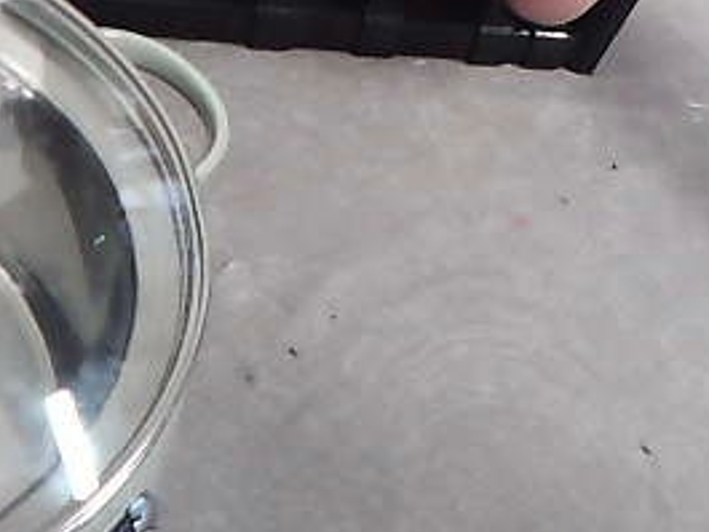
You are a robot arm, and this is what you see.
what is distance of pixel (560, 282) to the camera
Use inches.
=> Around 23.4 inches.
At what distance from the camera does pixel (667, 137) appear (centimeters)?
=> Maybe 71.0 centimeters.
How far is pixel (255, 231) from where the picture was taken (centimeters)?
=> 54.7 centimeters or so.
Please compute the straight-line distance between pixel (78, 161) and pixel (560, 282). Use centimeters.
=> Straight line: 29.1 centimeters.
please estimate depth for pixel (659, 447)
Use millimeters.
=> Estimated at 543 millimeters.
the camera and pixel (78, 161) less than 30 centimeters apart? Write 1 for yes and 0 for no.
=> 0
